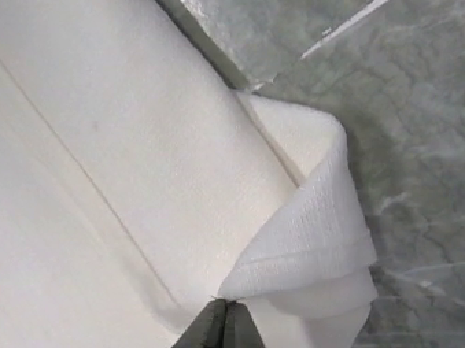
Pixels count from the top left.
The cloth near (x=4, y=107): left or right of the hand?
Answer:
From what I can see, left.
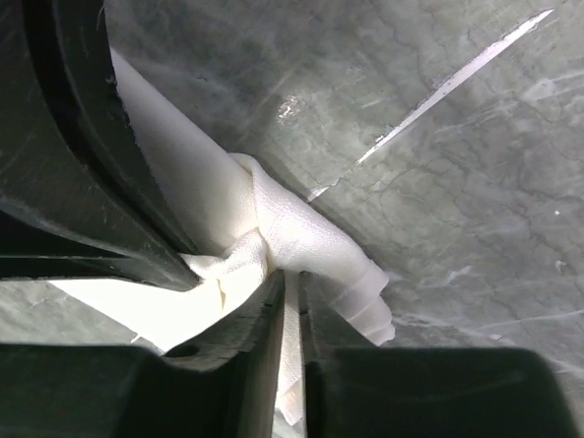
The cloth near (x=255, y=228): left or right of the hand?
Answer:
From what I can see, left.
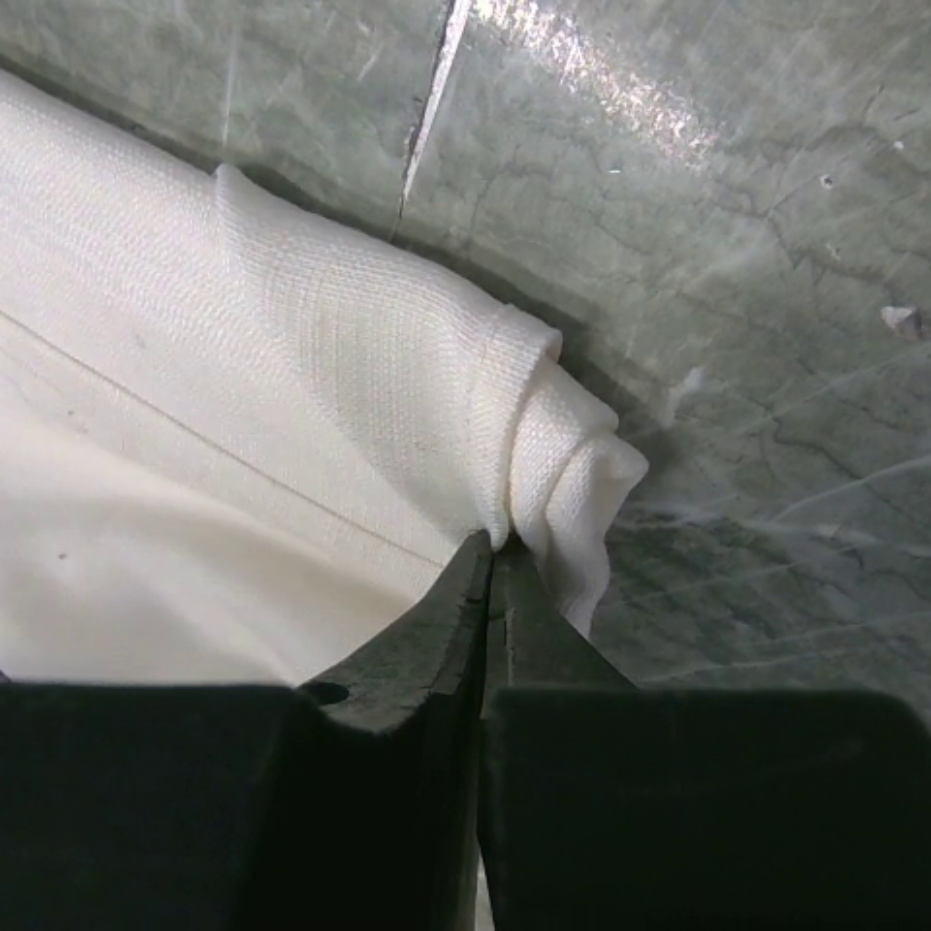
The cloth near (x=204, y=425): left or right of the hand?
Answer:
From what I can see, left.
